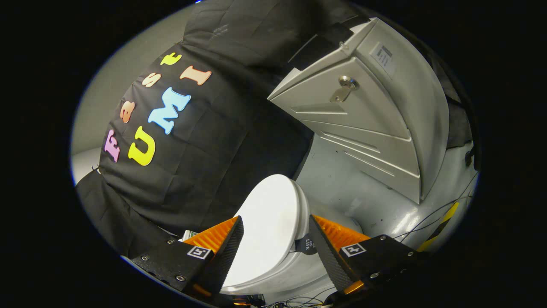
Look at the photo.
> nearer the camera? the point at (172,160) or the grey metal cabinet @ (384,128)
grey metal cabinet @ (384,128)
> The point at (244,191) — depth in inches? Digits only.
41.2
> If I'm looking through this camera, how far away is the point at (318,155) in inches? Digits only.
41.1
